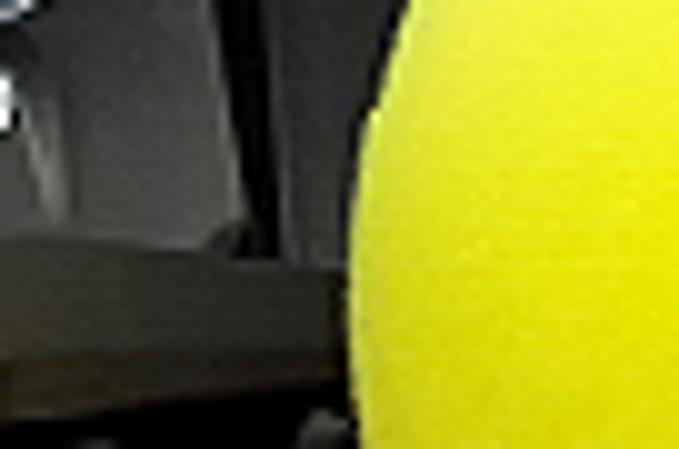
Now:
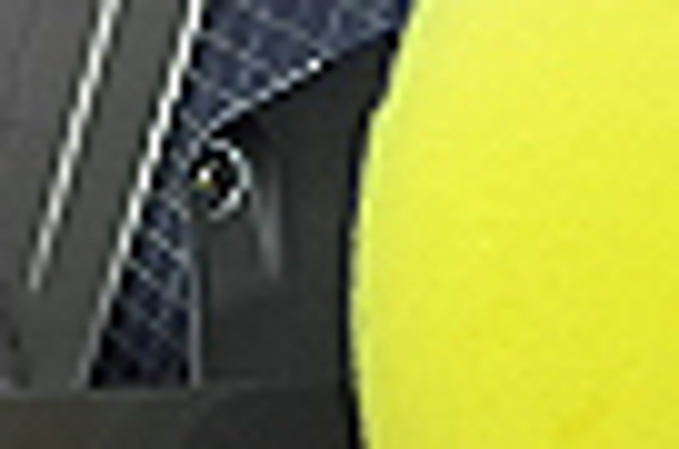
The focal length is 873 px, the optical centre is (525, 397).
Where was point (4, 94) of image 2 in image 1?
out of view
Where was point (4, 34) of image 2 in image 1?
out of view
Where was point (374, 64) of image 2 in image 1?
out of view
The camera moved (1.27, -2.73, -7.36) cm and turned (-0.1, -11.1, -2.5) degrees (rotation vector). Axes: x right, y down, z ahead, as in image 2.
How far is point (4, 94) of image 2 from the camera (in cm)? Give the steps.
Same point in image 1: out of view, so can't triangulate
Depth ≈ 105.7 cm
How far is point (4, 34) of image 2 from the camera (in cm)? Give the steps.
Same point in image 1: out of view, so can't triangulate
Depth ≈ 102.9 cm
